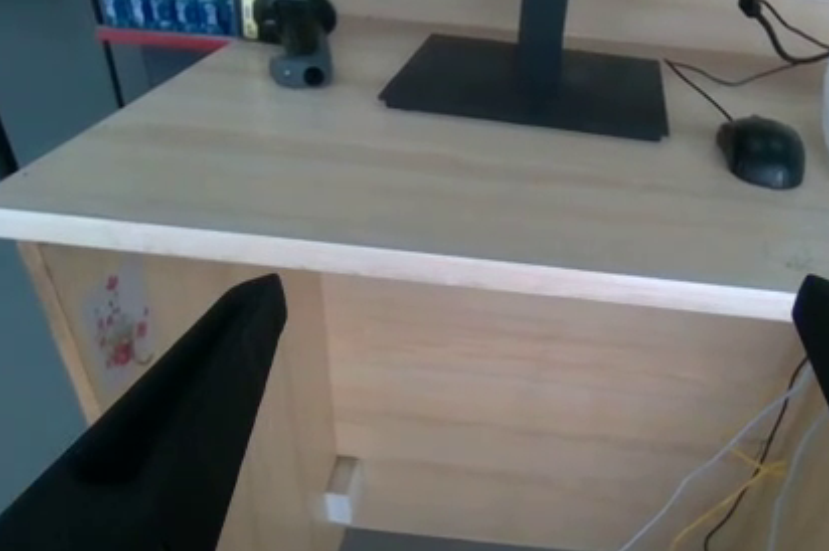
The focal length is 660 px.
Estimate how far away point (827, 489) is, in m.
0.906
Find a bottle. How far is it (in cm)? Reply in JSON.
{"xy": [145, 19], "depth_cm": 124.8}
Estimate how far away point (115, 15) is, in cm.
121.4
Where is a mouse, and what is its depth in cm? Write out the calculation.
Location: (763, 145)
Opposite edges: (725, 153), (803, 153)
Apparent size = 803 - 725 = 78 px
Physical size ≈ 5.2 cm
Distance from the camera = focal length * physical size / apparent size = 660 * 5.2 / 78 = 44.0 cm
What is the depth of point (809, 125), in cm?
56.0
